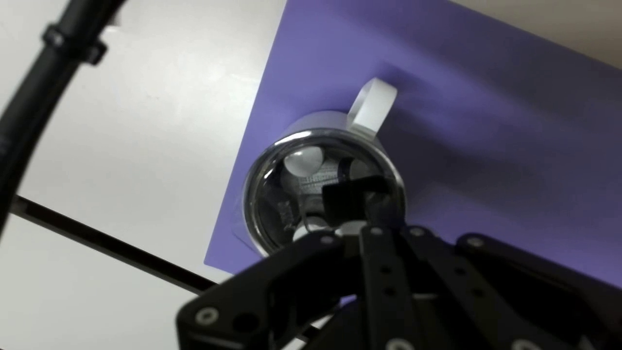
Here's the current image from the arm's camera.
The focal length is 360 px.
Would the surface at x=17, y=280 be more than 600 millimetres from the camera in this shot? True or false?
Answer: false
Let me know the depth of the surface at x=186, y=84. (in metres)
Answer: 0.270 metres
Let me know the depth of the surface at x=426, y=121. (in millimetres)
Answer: 262 millimetres
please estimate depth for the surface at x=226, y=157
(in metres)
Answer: 0.283 metres
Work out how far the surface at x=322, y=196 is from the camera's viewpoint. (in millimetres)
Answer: 189 millimetres
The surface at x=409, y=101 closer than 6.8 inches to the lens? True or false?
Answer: false
